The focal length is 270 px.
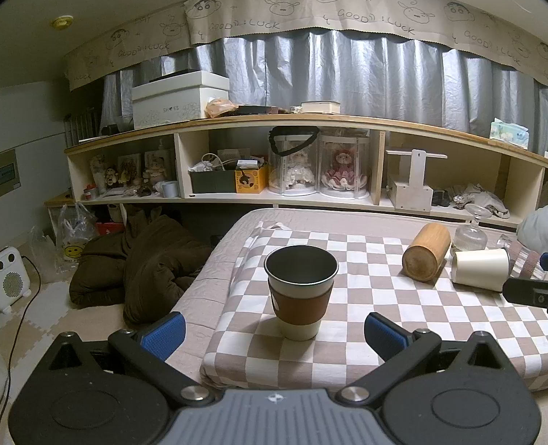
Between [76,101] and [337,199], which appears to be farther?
[76,101]

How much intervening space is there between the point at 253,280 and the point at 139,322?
0.38 m

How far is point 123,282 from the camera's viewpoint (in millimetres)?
774

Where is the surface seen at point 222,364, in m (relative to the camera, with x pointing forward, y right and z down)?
(0.297, -0.064, 0.173)

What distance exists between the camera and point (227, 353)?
307 mm

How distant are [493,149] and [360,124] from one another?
48.9 centimetres

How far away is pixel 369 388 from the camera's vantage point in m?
0.06

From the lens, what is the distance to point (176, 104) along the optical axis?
2.802 ft

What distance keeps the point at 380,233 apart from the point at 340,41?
830 mm

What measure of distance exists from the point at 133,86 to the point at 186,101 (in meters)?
0.63

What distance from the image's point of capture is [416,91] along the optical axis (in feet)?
3.05

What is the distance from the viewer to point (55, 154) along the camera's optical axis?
1.64 meters

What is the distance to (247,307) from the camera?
1.258 ft

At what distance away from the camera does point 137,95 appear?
0.86m

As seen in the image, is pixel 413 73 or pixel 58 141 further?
pixel 58 141

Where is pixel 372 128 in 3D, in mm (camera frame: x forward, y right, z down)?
(764, 299, -296)

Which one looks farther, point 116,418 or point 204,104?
point 204,104

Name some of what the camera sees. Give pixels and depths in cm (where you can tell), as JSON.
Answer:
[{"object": "checkered cloth", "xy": [400, 302], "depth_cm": 37.6}, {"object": "brown sleeve", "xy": [301, 310], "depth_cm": 28.9}, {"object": "long shelf", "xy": [293, 198], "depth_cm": 92.2}, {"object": "white heater", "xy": [7, 276]}]
